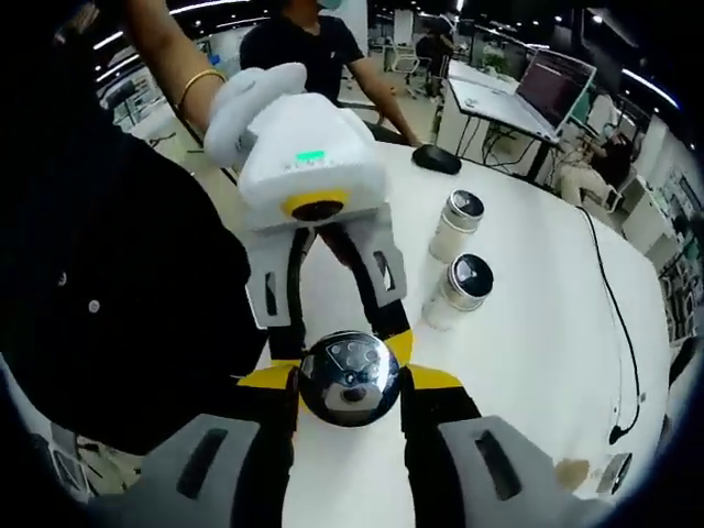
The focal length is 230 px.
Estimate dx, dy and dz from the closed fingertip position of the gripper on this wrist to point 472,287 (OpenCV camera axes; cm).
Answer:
(8.9, -3.5, 4.1)

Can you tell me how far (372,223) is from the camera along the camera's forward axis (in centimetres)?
14.0

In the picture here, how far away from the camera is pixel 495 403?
183 mm

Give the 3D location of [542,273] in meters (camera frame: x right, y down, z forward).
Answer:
(0.304, 0.016, 0.269)

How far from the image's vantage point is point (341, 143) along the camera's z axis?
74 mm

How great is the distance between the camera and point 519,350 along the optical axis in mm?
213

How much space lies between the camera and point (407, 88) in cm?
273.4

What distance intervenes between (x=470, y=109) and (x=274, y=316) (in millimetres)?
518

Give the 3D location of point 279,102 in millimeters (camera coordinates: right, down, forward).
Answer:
(-29, -67, 77)

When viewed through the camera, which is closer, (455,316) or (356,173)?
(356,173)

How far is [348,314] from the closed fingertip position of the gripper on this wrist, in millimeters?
126

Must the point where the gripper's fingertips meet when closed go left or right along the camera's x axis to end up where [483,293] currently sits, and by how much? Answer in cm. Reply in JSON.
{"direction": "right", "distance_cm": 9.8}

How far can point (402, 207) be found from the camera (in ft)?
1.125

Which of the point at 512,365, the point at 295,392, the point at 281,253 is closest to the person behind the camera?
the point at 295,392

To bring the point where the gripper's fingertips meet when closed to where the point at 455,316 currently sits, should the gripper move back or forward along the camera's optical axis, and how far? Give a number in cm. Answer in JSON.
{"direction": "forward", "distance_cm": 6.7}

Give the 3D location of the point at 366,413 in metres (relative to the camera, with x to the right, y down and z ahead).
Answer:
(0.009, 0.077, 0.101)

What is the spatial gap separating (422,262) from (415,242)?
0.108 ft

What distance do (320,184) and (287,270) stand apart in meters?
0.072

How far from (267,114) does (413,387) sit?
0.418ft

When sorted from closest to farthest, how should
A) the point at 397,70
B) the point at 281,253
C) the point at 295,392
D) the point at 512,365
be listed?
the point at 295,392, the point at 281,253, the point at 512,365, the point at 397,70

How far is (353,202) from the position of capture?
96 mm

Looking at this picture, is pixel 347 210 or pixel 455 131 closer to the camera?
pixel 347 210

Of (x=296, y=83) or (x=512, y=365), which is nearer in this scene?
(x=296, y=83)

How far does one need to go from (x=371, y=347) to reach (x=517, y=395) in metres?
0.225

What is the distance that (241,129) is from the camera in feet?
0.241

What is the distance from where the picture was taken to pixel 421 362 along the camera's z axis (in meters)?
0.219

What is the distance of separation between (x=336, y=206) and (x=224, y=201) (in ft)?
5.772
